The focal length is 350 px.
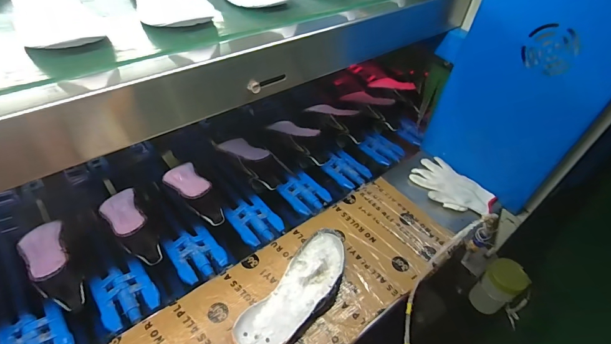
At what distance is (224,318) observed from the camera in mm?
577

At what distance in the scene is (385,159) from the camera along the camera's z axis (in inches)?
37.23

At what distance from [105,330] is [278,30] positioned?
57.6 centimetres

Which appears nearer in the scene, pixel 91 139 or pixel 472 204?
pixel 91 139

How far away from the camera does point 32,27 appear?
0.440m

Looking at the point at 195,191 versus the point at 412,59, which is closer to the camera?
the point at 195,191

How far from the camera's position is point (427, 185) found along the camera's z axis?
32.49 inches

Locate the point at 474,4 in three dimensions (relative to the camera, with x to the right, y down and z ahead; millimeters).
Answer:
(348, -345, 717)

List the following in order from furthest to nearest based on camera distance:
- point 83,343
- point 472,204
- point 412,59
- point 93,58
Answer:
point 412,59, point 472,204, point 83,343, point 93,58

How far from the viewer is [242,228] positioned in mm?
756

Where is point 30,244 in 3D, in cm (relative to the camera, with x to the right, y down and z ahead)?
(-48.1, 12.7, 60.7)

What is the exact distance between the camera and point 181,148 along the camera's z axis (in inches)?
37.00

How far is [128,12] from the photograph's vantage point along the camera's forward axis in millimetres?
503

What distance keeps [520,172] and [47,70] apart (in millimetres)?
1040

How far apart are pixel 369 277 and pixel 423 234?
6.43 inches

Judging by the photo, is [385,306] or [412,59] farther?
[412,59]

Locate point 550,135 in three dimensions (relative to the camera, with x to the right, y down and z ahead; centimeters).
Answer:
(56.2, -8.3, 79.6)

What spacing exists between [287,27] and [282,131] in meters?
0.353

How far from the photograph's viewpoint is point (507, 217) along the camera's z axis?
81.8 cm

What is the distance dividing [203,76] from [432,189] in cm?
65.4

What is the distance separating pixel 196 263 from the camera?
0.680 meters

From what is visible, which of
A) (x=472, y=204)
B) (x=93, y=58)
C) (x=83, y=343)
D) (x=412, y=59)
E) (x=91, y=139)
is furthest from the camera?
(x=412, y=59)

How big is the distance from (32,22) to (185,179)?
37.2 cm
